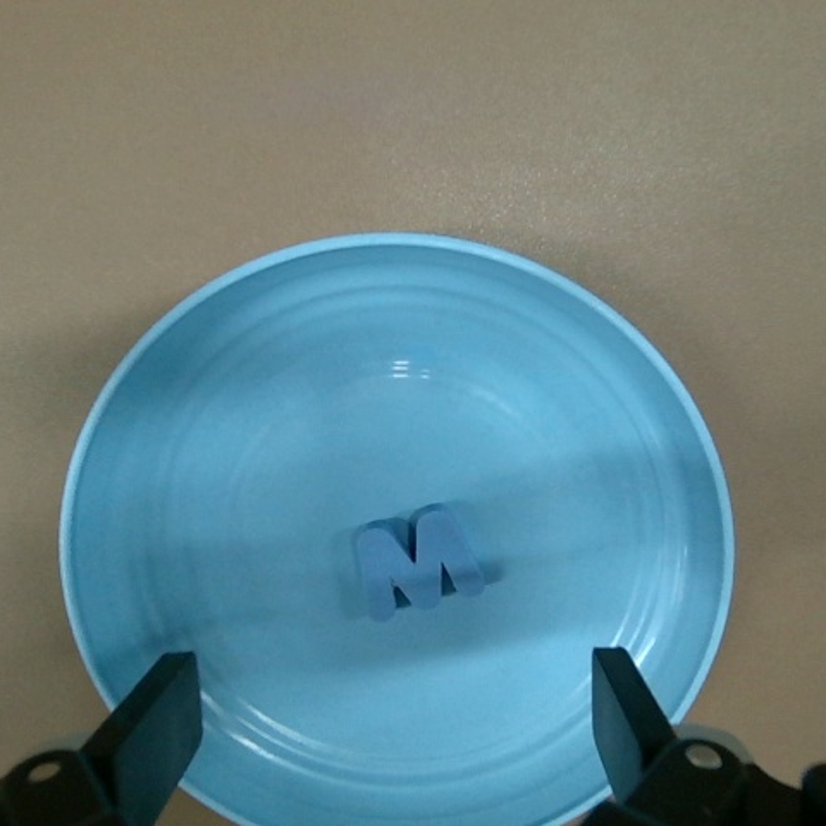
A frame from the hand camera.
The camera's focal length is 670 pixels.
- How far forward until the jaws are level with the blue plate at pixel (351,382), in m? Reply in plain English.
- The approach-axis offset between the TCP and the blue plate at pixel (351,382) is 0.047 m.
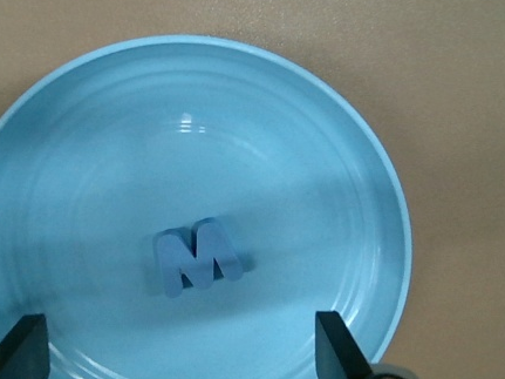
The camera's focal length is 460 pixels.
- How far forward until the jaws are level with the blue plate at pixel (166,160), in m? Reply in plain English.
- The approach-axis offset between the TCP and the blue plate at pixel (166,160) is 0.050 m.
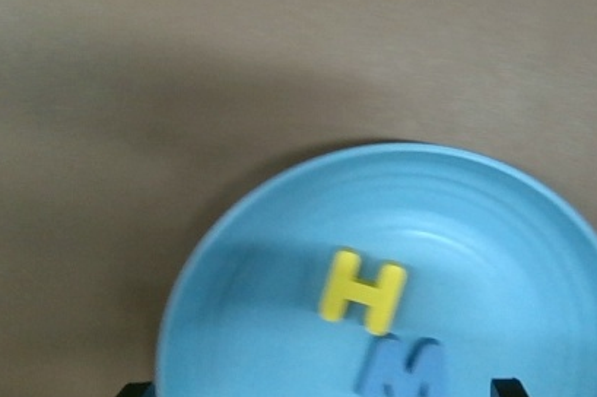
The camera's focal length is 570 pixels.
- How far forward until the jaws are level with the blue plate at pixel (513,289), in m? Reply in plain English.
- The approach-axis offset between the TCP and the blue plate at pixel (513,289) is 0.083 m.
